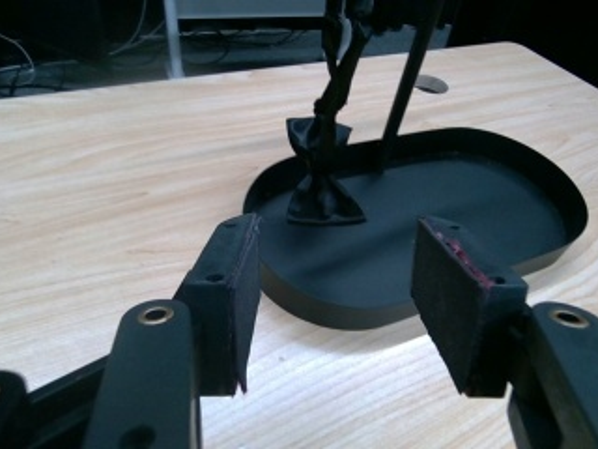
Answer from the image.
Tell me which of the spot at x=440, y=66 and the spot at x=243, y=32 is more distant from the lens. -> the spot at x=243, y=32
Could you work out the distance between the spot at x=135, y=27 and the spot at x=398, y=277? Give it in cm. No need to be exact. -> 184 centimetres
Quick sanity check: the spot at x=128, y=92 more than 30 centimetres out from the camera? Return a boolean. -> true
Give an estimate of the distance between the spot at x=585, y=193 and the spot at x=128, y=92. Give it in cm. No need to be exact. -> 48 centimetres
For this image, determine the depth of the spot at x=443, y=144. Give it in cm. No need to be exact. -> 40 centimetres
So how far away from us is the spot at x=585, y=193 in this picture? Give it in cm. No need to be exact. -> 40 centimetres
